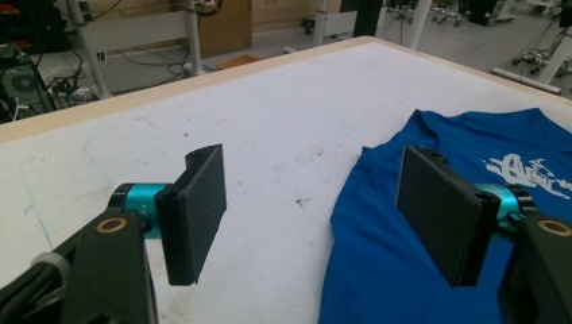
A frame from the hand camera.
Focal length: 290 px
At what distance from the camera does the shirt at [379, 227] appear? 24.2 centimeters
